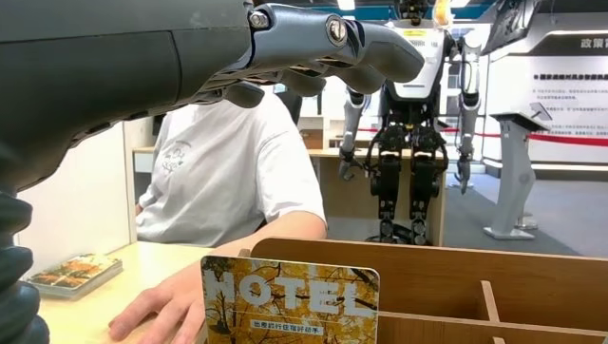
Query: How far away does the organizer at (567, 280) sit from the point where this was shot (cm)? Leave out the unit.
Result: 15.7
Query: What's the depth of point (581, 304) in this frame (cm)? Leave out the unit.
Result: 15.6
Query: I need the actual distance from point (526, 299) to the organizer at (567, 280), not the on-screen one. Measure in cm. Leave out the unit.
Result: 1.7
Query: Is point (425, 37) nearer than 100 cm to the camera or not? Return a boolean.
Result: false
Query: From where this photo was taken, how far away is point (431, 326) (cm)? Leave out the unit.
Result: 14.2
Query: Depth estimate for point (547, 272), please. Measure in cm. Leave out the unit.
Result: 15.8
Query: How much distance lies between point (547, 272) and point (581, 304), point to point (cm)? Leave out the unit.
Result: 1.8
